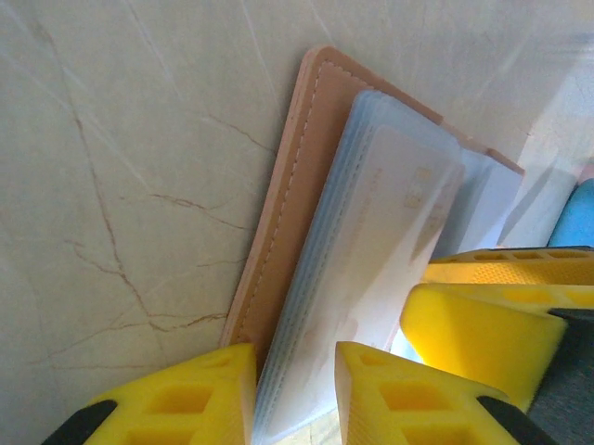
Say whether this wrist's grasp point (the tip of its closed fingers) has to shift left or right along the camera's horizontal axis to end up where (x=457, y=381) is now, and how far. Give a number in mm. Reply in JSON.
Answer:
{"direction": "right", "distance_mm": 30}

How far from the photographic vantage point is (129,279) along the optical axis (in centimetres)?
6.7

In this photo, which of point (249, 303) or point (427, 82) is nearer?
point (249, 303)

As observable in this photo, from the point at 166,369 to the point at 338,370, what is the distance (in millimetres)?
40

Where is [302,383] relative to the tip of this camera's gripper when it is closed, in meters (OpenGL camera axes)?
(0.002, -0.008, -0.005)

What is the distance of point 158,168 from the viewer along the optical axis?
0.06m

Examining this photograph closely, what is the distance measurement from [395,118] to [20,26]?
0.07 m

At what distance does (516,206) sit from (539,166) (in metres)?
0.03

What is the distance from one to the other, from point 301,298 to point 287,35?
5.8cm

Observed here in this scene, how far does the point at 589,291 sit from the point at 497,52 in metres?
0.10

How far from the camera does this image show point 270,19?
0.07 metres

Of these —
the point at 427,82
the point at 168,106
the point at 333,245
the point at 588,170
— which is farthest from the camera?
the point at 588,170

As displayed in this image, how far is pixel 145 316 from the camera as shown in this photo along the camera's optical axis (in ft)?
0.23

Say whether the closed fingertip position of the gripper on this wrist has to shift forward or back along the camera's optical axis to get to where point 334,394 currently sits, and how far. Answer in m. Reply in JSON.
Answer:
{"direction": "forward", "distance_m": 0.021}

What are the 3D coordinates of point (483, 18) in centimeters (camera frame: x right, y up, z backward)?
(6.4, 6.9, -12.1)

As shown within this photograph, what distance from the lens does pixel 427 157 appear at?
101 millimetres

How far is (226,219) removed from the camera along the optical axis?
77mm

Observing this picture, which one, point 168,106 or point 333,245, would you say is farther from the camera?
point 333,245

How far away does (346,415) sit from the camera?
7.9cm

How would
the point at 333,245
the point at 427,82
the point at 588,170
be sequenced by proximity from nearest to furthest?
the point at 333,245 < the point at 427,82 < the point at 588,170

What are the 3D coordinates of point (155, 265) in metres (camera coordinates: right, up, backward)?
(-0.026, -0.008, -0.069)

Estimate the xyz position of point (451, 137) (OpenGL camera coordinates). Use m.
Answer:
(0.049, 0.026, -0.110)

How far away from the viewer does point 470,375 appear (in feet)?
0.29

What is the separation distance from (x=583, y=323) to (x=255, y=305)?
0.07 metres

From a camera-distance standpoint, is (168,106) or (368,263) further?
(368,263)

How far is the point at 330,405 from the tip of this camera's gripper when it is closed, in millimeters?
33

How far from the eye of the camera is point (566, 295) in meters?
0.09
